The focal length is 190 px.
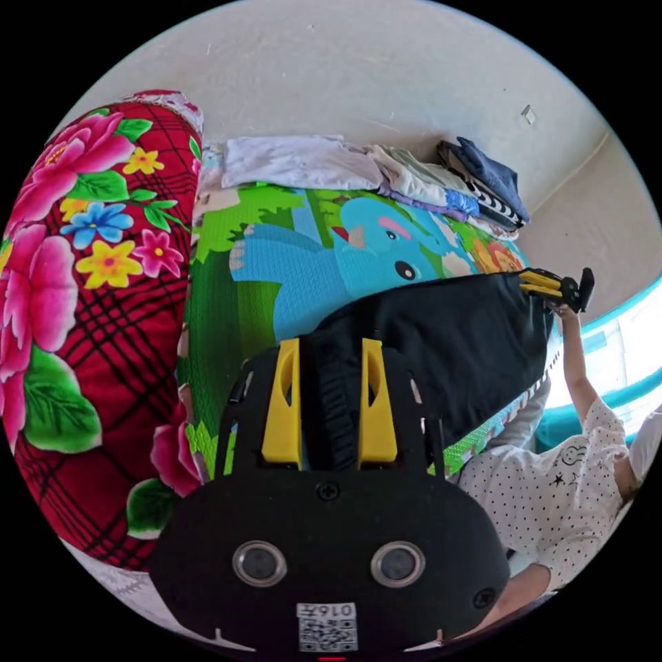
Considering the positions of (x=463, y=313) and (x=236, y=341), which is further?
(x=463, y=313)

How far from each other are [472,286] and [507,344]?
6.65 inches

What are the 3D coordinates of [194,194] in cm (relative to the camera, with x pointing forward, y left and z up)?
(22.0, 22.8, 23.5)

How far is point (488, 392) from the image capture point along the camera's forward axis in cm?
29.2

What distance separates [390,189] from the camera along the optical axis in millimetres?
401

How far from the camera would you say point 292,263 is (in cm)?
27.8

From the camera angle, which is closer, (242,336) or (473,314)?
(242,336)

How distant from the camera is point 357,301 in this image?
274 millimetres

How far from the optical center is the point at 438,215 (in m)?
0.494

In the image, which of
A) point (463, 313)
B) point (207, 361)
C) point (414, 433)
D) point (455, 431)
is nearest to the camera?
point (414, 433)

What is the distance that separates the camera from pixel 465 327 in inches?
12.59

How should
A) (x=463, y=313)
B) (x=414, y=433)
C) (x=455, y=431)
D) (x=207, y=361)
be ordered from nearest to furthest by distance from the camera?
(x=414, y=433), (x=207, y=361), (x=455, y=431), (x=463, y=313)

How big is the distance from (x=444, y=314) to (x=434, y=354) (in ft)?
0.279

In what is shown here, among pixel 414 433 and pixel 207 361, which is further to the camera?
pixel 207 361

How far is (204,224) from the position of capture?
0.848 feet

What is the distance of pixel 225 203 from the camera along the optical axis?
0.287m

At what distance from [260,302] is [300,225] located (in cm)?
17.5

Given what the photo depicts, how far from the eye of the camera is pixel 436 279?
0.345m

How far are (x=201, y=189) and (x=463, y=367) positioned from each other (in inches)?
24.80

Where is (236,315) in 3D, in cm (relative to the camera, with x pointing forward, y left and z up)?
(22.5, 12.0, 2.7)

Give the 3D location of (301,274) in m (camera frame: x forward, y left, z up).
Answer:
(0.275, 0.046, 0.091)

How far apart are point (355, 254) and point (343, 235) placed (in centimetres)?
5.0

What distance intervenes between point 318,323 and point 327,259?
117mm
